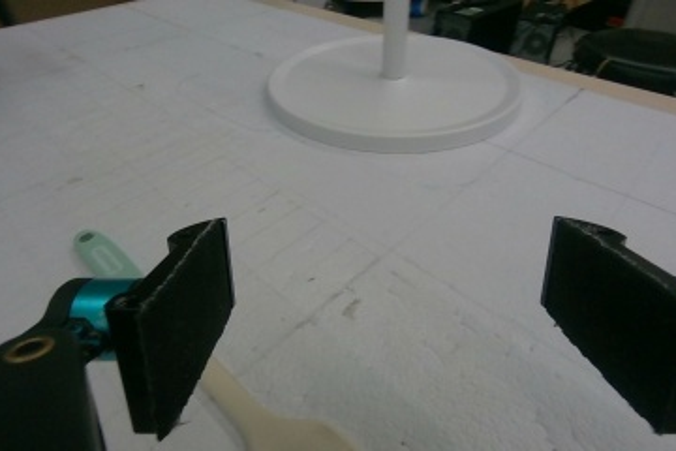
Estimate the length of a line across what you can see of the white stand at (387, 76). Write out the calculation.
True size ≈ 20.1 cm
Opposite edges: (273, 76), (517, 76)
Apparent size = 517 − 273 = 244 px
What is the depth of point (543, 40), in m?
1.51
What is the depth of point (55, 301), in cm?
7.3
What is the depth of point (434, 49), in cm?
38.2
